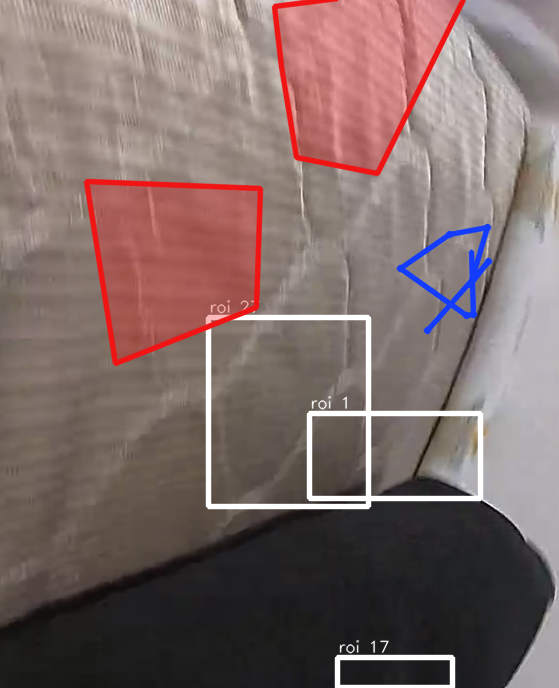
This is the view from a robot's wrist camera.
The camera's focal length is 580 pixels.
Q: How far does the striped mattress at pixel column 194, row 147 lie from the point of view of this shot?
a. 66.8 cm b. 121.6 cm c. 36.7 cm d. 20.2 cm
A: d
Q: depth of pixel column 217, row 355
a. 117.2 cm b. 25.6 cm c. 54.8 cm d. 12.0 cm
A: b
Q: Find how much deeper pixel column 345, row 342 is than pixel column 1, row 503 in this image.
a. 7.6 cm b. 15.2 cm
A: b
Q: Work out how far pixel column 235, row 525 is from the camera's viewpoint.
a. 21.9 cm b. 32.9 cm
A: b
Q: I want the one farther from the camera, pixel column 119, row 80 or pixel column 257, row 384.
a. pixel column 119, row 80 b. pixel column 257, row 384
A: b
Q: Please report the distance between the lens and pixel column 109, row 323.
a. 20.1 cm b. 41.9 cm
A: a
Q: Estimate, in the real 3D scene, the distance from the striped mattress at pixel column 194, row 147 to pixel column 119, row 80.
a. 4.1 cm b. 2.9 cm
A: a
